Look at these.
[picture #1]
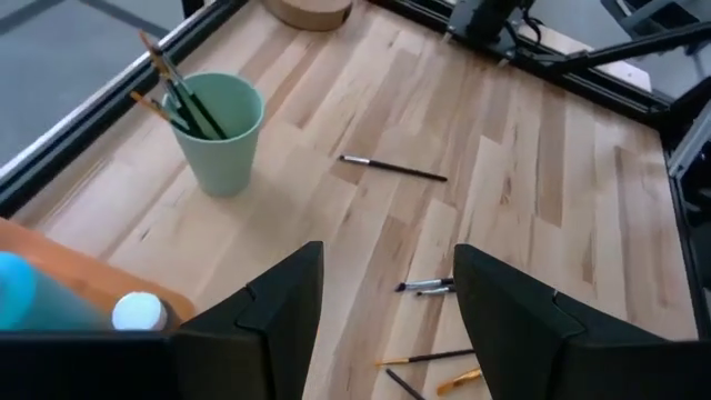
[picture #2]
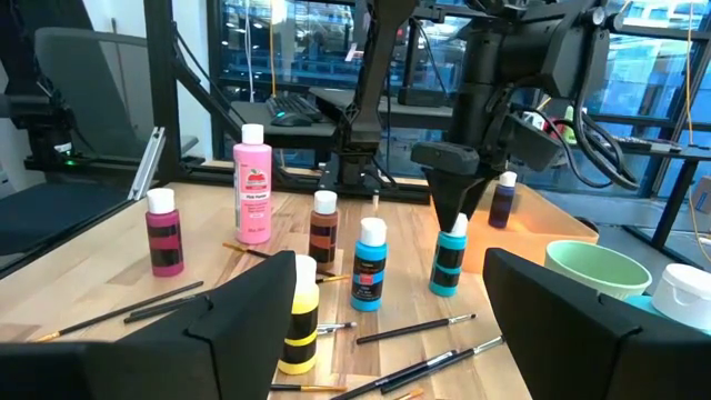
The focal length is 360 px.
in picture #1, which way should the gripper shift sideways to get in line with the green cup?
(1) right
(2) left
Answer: 2
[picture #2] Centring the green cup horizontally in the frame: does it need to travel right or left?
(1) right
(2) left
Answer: 2
